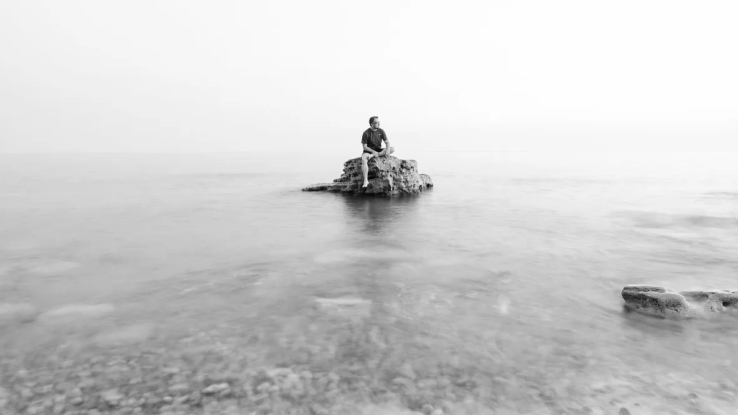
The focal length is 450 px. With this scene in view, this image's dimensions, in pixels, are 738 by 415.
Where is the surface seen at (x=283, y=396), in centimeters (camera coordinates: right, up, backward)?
(-60, -132, -315)

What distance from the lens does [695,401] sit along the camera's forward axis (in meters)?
3.06

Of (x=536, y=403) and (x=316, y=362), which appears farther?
(x=316, y=362)

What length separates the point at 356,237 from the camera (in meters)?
8.51

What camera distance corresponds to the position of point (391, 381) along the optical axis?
11.0 ft

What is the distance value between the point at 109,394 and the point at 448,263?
468cm

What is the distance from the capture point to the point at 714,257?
22.8 ft

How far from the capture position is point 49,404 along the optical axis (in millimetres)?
3079

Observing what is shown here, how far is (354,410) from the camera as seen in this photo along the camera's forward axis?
2.99 m

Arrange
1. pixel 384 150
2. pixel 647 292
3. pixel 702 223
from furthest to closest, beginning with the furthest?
pixel 384 150 → pixel 702 223 → pixel 647 292

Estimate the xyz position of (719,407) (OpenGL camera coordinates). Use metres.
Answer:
(2.32, -1.33, -2.99)

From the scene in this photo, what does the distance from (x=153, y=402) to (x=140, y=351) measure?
35.1 inches

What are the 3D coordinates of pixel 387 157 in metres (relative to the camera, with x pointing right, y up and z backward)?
(0.58, 1.57, -14.33)

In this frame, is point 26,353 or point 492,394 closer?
point 492,394

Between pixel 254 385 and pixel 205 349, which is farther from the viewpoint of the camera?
pixel 205 349

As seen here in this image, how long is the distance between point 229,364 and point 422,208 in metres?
8.92

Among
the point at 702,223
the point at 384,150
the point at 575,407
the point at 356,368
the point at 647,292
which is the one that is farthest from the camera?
the point at 384,150

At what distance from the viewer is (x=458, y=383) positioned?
331cm

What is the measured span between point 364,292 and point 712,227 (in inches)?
323

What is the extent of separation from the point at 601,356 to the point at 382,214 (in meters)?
7.54

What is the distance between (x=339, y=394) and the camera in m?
3.18

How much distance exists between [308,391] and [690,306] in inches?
156

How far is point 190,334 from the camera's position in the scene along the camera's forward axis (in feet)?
13.8
